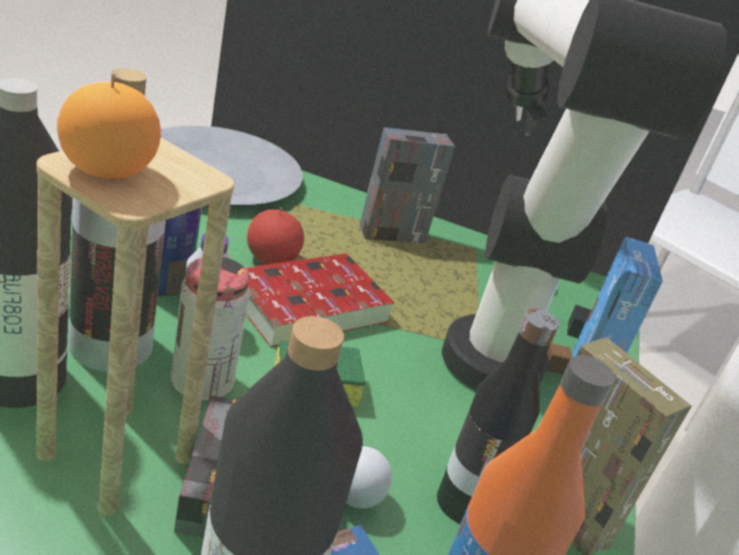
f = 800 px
> how far away is the bottle at pixel (22, 245) from the camera in this shot
Tell me briefly.
Roughly 68.2 cm from the viewpoint.
> Give me the range from the camera to the box at pixel (405, 185). Answer in a sentence.
It's 116.7 cm away.
> The surface at (454, 469) or the surface at (428, 188): which one is nearer the camera? Tell me briefly.
The surface at (454, 469), I think.
> what is distance of the ball at pixel (369, 479) to the camera
Answer in a sentence.
Its depth is about 73.7 cm.
> I need the actual distance from the bottle at pixel (22, 245) to the box at pixel (405, 185), not the on-screen one. Tell me briefly.
Just about 60.6 cm.
> Now find how far the surface at (407, 120) is from the ball at pixel (369, 479). Answer in a sentence.
I get 84.8 cm.
> Depth difference? the surface at (407, 120) vs. the surface at (52, 413). Tell me briefly.
Something like 73.6 cm.
